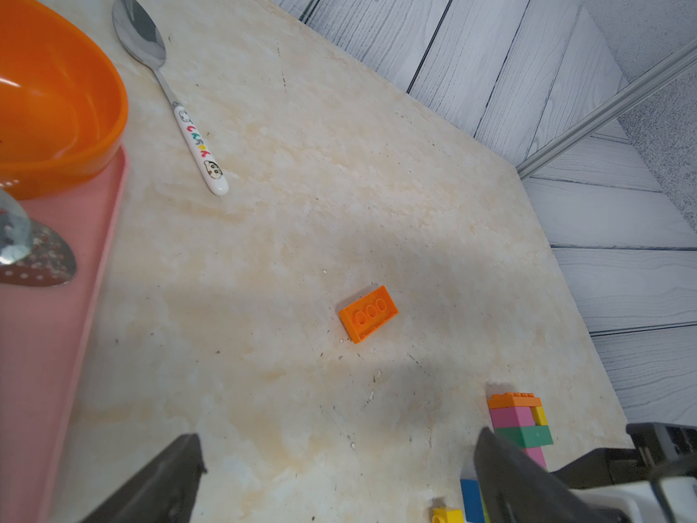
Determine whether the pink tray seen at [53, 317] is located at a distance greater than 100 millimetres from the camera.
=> Yes
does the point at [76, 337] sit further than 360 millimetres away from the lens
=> No
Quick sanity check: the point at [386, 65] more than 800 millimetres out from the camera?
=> No
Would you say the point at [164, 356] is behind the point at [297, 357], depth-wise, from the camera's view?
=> No
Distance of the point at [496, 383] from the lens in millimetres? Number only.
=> 371
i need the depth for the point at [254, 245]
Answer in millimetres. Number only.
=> 245
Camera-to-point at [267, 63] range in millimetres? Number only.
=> 361
